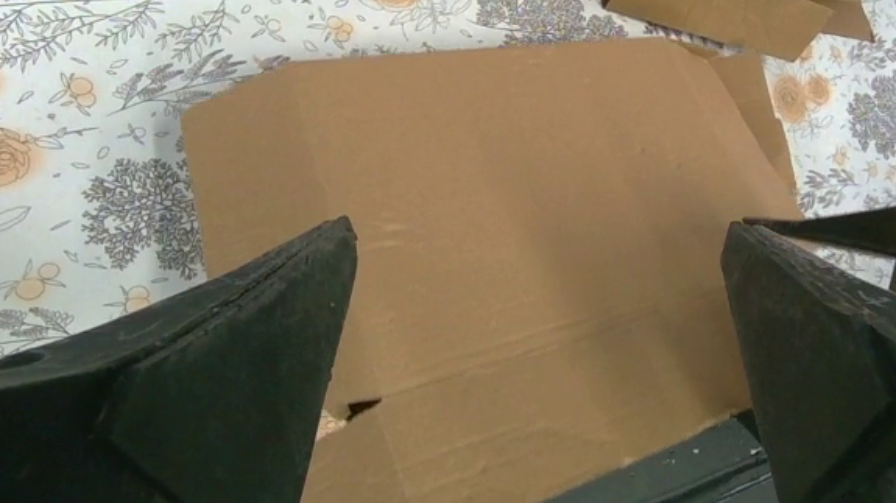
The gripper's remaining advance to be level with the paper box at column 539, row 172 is 5.8 in.
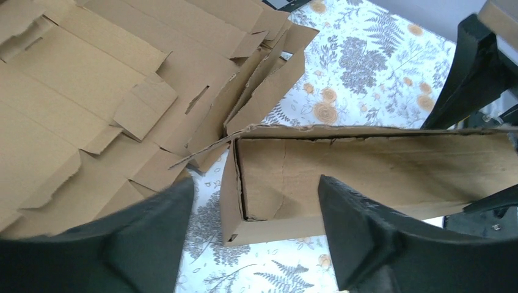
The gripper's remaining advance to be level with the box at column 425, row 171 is 1.5 in.
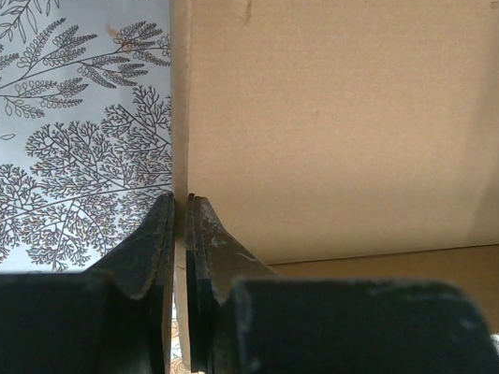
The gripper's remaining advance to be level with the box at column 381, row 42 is 3.0 in.
